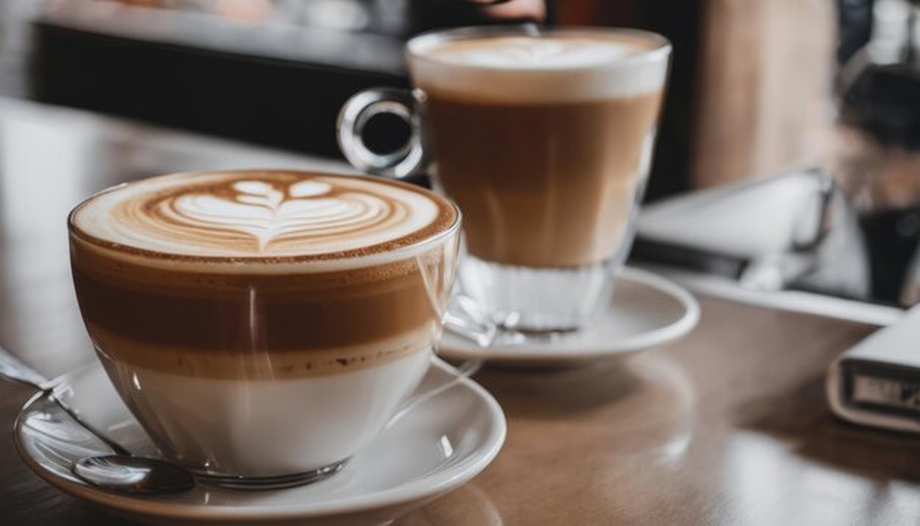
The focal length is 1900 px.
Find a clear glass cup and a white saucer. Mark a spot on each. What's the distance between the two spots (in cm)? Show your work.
Clear glass cup: pixel (529, 156), depth ~ 63.8 cm
White saucer: pixel (612, 332), depth ~ 67.1 cm
Gap in the image plane ~ 6.8 cm
Depth gap = 67.1 - 63.8 = 3.3 cm
Straight-line distance = sqrt(gap in the image plane**2 + depth gap**2) = sqrt(6.8**2 + 3.3**2) = 7.6 cm
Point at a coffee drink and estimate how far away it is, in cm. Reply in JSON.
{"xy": [263, 309], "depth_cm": 49.1}
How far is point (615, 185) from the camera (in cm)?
65.2
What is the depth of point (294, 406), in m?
0.51
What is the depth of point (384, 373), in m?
0.52
